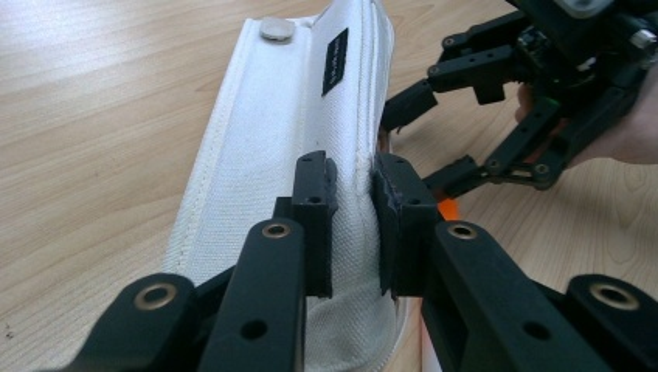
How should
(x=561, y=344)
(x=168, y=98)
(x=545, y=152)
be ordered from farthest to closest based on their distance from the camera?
1. (x=168, y=98)
2. (x=545, y=152)
3. (x=561, y=344)

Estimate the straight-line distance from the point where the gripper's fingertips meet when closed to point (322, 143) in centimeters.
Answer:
3.5

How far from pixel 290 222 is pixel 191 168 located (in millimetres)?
138

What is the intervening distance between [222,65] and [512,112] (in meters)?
0.265

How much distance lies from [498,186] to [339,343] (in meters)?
0.206

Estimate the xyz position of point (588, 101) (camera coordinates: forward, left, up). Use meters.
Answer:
(0.164, -0.128, 0.042)

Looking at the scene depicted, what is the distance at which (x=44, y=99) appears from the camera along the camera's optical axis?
0.195 metres

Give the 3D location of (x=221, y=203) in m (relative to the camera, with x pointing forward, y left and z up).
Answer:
(0.181, 0.058, -0.009)

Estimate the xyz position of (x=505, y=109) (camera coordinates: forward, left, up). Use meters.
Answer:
(0.319, -0.167, 0.073)

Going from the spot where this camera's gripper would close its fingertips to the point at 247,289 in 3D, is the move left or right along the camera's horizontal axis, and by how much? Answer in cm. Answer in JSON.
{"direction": "left", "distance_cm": 2.4}

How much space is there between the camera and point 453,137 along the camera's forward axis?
0.275 m

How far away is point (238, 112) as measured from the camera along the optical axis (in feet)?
0.706

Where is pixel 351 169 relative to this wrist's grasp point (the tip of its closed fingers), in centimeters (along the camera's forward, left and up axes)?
(0.2, 0.2, 0.8)

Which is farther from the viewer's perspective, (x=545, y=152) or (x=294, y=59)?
(x=294, y=59)

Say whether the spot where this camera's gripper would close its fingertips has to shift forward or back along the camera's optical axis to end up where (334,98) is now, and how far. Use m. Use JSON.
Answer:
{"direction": "forward", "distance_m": 0.036}

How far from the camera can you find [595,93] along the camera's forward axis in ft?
0.534

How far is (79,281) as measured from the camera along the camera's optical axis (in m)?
0.149

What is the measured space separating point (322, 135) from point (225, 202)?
7.3cm

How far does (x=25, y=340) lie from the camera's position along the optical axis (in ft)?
0.437

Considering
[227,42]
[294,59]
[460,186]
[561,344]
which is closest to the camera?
[561,344]

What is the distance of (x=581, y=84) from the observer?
0.164 metres

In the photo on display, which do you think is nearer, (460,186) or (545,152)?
(545,152)

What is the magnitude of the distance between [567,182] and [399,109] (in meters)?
0.171

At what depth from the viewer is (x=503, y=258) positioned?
0.066 m

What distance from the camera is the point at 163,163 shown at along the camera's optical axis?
7.59 inches

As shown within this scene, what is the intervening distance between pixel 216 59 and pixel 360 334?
0.747 feet

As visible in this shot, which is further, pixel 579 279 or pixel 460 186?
pixel 460 186
